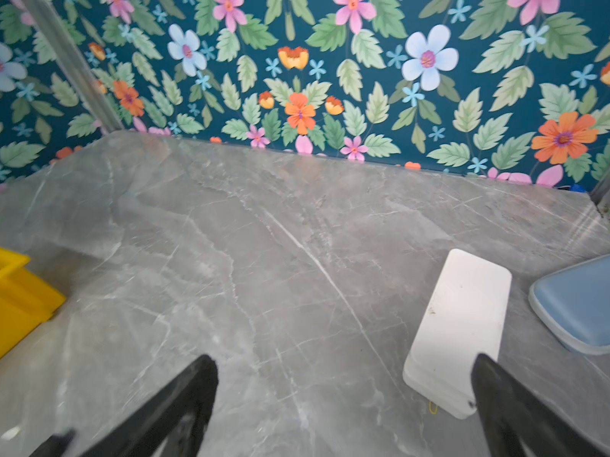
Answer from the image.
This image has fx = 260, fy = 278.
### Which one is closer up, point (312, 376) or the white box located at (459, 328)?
The white box located at (459, 328) is closer.

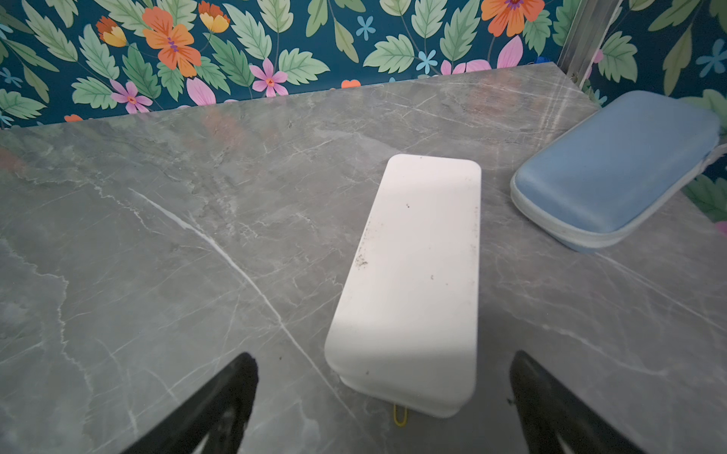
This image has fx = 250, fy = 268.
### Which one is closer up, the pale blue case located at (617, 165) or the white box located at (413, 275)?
The white box is closer.

